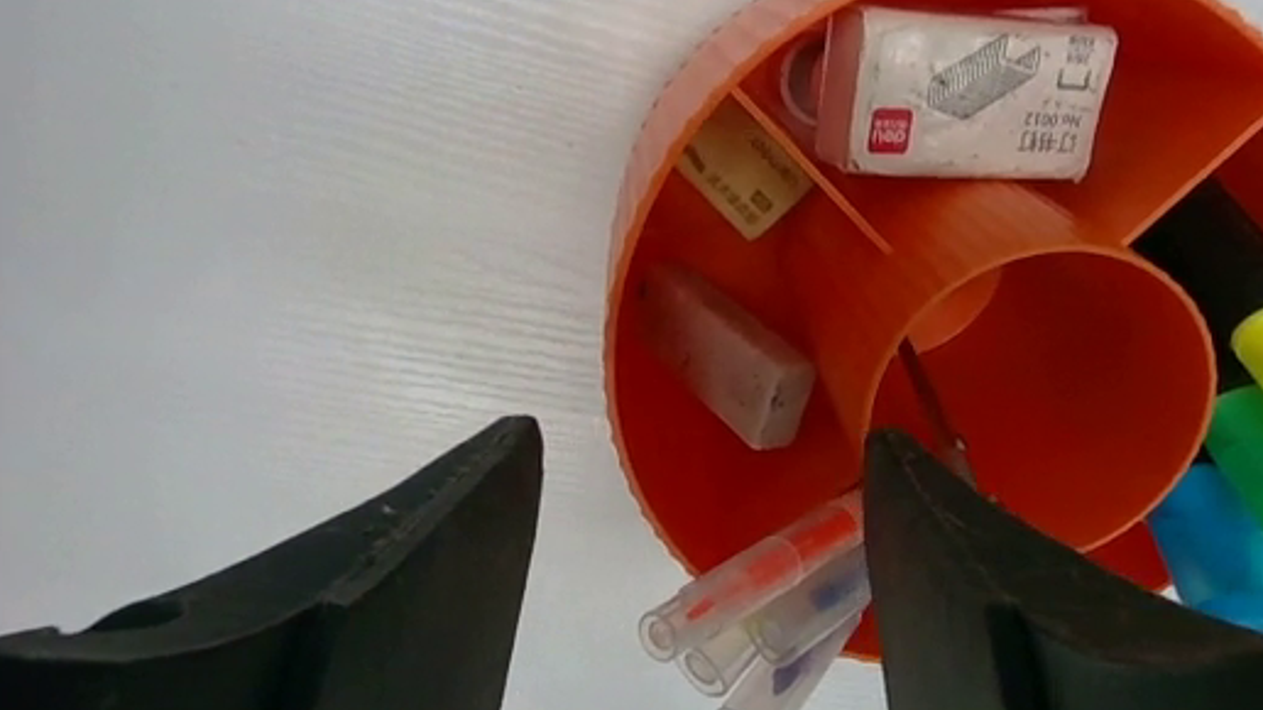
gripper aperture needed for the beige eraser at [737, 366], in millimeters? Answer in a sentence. The physical width of the beige eraser at [737, 366] comes out to 22 millimeters.
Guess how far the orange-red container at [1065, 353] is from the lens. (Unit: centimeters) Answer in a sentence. Measured from the camera, the orange-red container at [1065, 353] is 20.9 centimeters away.
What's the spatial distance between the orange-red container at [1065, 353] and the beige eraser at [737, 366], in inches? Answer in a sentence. The real-world distance between the orange-red container at [1065, 353] and the beige eraser at [737, 366] is approximately 2.8 inches.
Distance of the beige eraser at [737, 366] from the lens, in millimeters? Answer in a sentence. The estimated depth of the beige eraser at [737, 366] from the camera is 207 millimeters.
